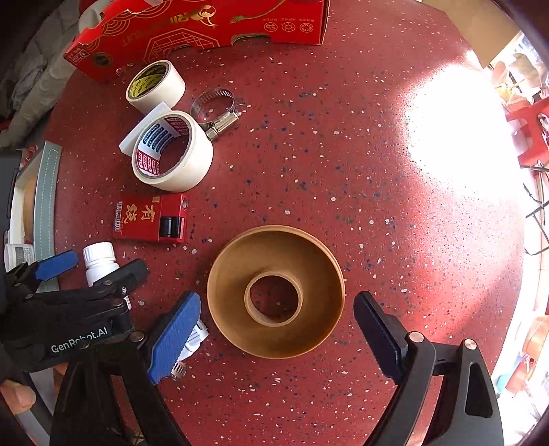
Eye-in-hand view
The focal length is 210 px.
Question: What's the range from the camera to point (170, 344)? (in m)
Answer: 0.073 metres.

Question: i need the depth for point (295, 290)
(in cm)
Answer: 17.6 centimetres.

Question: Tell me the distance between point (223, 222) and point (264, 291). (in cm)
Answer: 7.3 centimetres.

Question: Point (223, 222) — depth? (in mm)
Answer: 192 millimetres.

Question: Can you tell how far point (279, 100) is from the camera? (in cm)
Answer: 19.0 centimetres.

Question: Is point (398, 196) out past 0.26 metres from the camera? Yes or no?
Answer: No.

